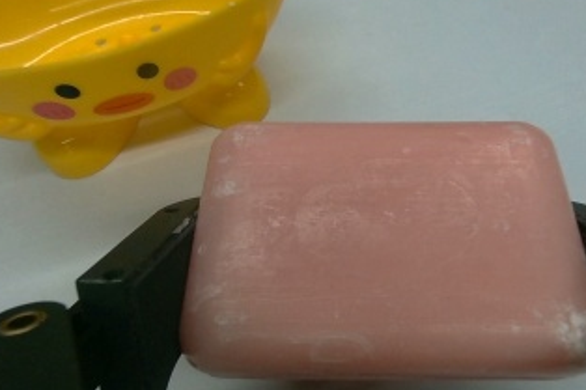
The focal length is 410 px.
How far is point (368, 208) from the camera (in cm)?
7.5
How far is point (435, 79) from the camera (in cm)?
17.3
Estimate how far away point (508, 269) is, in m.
0.069
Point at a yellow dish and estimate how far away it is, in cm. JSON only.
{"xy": [71, 79], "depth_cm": 10.4}
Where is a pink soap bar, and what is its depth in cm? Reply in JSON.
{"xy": [390, 264], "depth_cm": 7.0}
